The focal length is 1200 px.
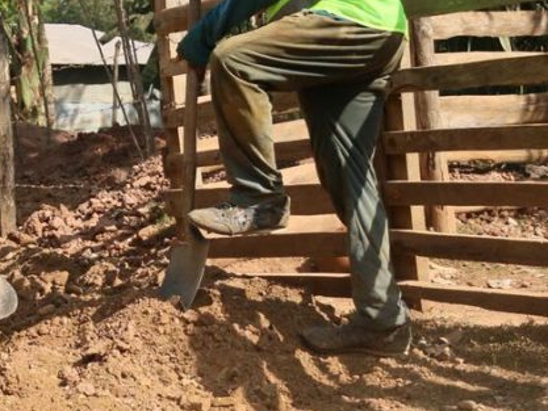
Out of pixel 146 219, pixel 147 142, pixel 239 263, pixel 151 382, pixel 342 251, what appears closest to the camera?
pixel 151 382

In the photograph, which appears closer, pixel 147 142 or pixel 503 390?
pixel 503 390

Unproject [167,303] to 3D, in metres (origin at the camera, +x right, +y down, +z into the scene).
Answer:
(-0.41, 0.38, 4.66)

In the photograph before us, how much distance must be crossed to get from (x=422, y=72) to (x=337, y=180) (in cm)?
76

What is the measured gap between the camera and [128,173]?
35.8 ft

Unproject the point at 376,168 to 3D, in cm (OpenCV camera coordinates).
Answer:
(46, -17, 553)

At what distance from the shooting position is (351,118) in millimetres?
4813

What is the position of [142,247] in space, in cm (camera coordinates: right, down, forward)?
(-85, 27, 779)

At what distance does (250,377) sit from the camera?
177 inches

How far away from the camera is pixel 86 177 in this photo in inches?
496

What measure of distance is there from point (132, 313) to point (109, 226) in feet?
14.3

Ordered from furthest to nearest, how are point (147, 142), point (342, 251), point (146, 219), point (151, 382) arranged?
1. point (147, 142)
2. point (146, 219)
3. point (342, 251)
4. point (151, 382)

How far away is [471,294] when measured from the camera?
5136 mm

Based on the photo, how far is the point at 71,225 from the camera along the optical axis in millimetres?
9272

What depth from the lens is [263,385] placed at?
444 centimetres

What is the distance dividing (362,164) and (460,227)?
3127mm

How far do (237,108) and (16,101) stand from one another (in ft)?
45.4

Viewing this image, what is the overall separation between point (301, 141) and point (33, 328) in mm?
1736

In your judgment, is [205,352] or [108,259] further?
[108,259]

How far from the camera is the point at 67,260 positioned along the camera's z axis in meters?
6.90

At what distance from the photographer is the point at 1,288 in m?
5.42

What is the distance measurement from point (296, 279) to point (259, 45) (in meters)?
1.60

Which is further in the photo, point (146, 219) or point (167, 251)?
point (146, 219)
